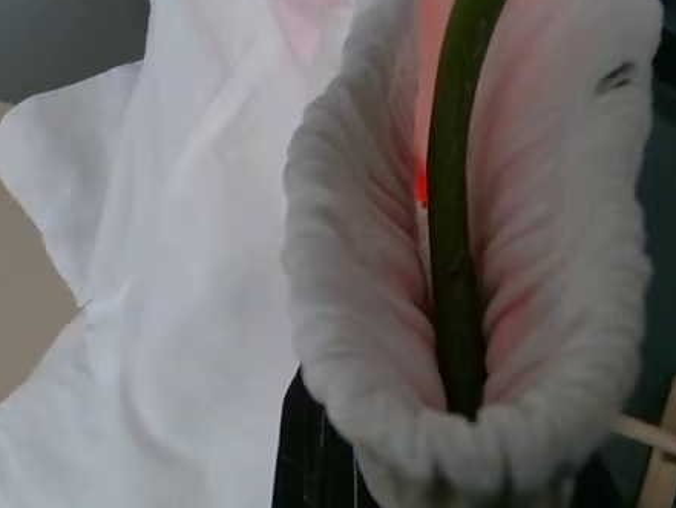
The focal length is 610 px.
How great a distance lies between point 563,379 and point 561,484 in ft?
0.043

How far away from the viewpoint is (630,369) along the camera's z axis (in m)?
0.079

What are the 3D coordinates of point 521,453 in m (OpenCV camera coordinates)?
(0.021, 0.023, 0.069)

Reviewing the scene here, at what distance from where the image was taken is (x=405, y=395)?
73mm

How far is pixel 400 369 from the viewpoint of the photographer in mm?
74

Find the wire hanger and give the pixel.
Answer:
[459,143]

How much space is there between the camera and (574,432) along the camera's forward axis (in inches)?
2.80

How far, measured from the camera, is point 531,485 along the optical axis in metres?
0.067

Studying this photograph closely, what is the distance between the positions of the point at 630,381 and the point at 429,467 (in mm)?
32

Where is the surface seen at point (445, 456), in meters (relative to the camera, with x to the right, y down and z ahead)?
(0.012, 0.023, 0.068)

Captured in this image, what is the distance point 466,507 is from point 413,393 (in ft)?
0.046

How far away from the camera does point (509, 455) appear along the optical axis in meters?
0.068

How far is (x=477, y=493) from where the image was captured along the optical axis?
2.64 inches

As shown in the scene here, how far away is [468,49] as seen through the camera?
0.242 ft
